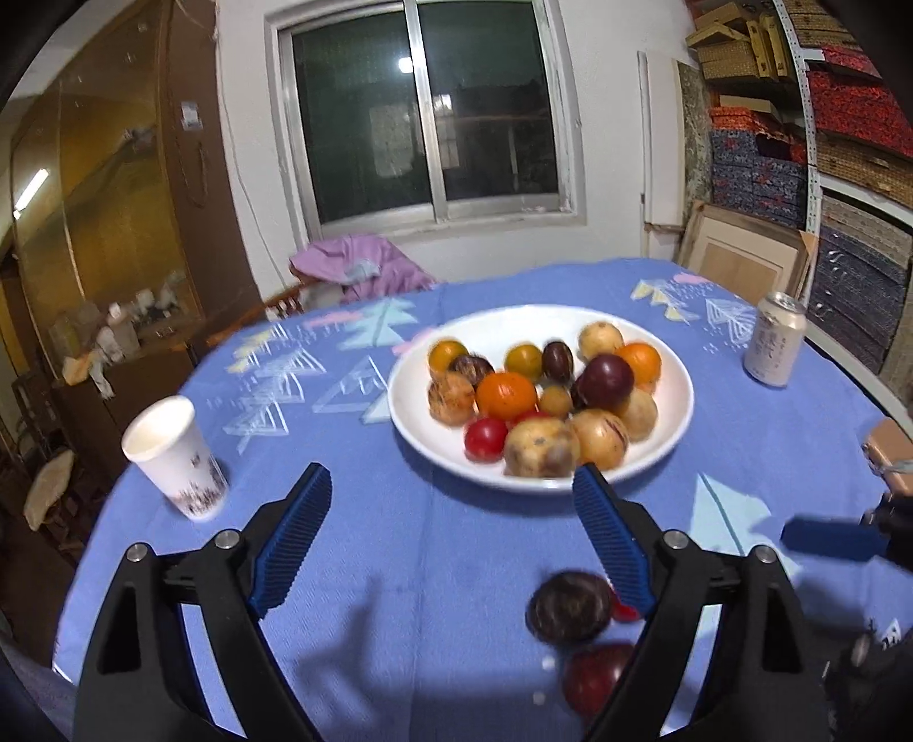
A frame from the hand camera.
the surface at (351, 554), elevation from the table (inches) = 0
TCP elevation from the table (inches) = 4
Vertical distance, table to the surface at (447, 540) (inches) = 0
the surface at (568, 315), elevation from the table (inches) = 1
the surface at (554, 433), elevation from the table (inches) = 2
